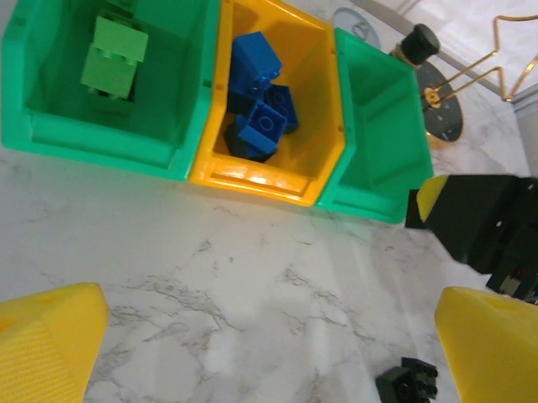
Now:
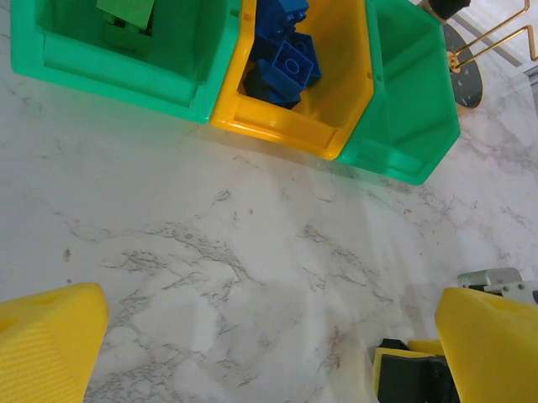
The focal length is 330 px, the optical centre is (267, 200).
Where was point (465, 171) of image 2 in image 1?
hidden
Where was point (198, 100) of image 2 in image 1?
[176, 161]
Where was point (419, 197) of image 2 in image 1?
[401, 233]
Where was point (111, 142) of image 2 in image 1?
[95, 201]
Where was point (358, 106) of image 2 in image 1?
[330, 157]
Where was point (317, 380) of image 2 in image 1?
out of view
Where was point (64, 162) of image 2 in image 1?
[50, 224]
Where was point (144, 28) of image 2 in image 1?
[125, 97]
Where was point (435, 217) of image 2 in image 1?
[418, 252]
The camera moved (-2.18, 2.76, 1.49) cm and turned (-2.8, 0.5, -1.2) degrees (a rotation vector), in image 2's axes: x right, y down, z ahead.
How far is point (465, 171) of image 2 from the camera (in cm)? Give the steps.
Same point in image 1: hidden, so can't triangulate
Estimated depth ~ 46.5 cm
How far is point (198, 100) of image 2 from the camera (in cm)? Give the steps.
Same point in image 1: (176, 161)
Lens distortion: small
With the camera's turn undone = (176, 161) rotated by (2.8, -0.5, 1.2) degrees = (173, 142)
Parallax in y = 142 - 100 = 42 px
Pixels from centre = 142 - 200 = -58 px
Depth = (focal length * move down - pixels from centre * move ahead) / parallax = (330 * 2.76 - (-58) * 1.49) / 42 = (910.8 - (-86.42)) / 42 = 997.22 / 42 = 23.7 cm
